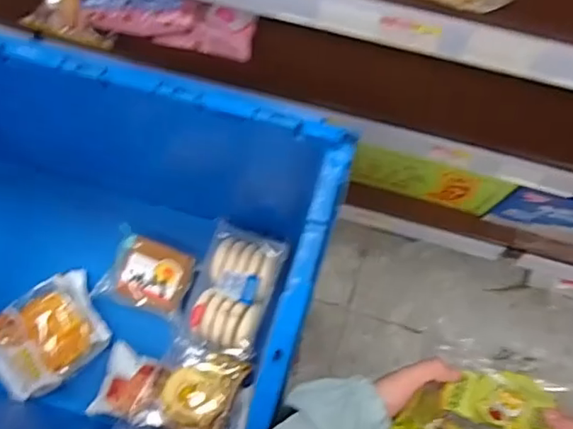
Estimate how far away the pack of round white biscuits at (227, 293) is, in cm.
77.2
